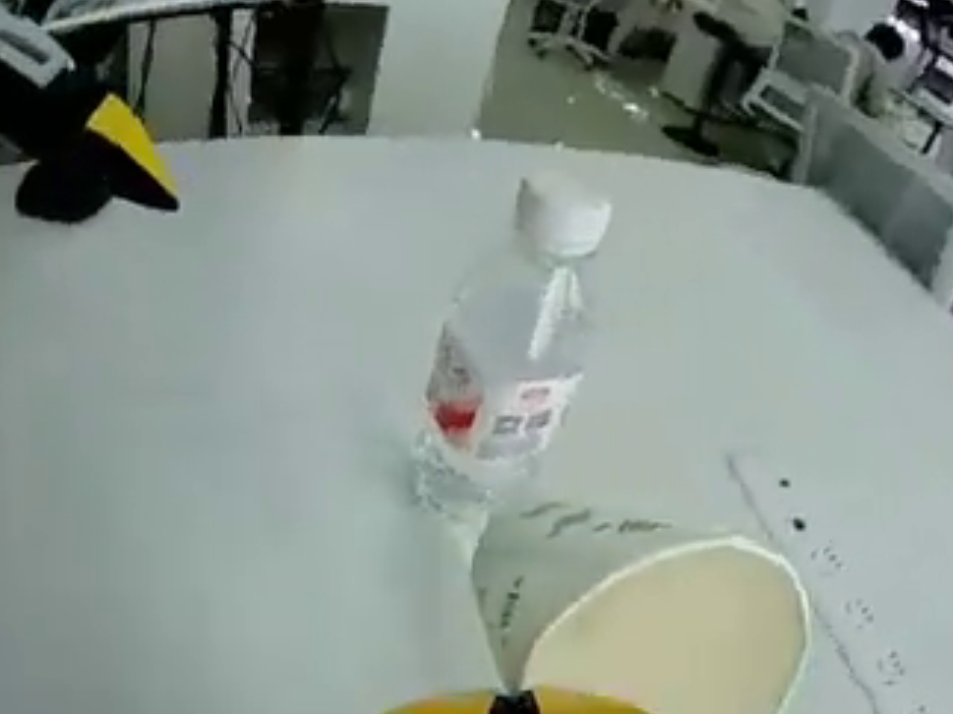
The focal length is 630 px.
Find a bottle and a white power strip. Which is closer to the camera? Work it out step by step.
Bottle: at (503, 379), depth ≈ 24.4 cm
White power strip: at (786, 503), depth ≈ 40.4 cm
Depths: 24.4 < 40.4
Answer: bottle
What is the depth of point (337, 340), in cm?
39.7
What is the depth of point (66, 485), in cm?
27.5
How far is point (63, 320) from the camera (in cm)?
34.6
